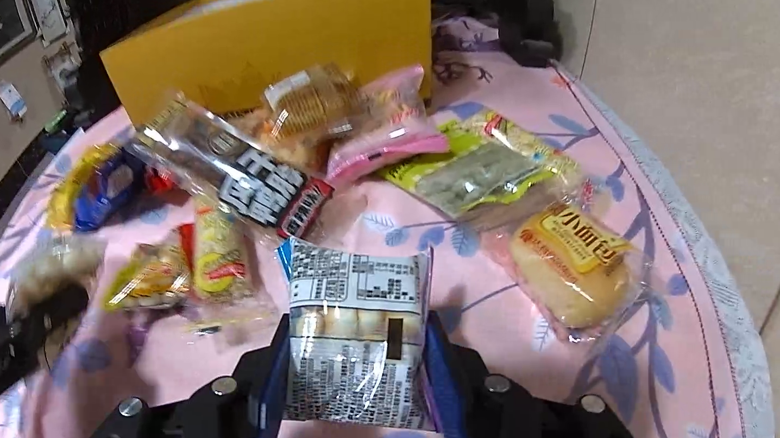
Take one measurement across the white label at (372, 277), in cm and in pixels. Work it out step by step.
True span: about 4.3 cm
Opposite edges: (291, 274), (420, 279)
Span in pixels = sqrt((420 - 291)^2 + (279 - 274)^2) = 129 px
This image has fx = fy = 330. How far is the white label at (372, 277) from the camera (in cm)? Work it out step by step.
Depth = focal length * true span / span in pixels = 330 * 4.3 / 129 = 11.0 cm
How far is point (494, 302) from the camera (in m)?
0.159
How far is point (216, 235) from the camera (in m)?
0.174
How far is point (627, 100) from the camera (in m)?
0.247
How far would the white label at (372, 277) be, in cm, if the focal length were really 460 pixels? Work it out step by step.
Depth = focal length * true span / span in pixels = 460 * 4.3 / 129 = 15.3 cm
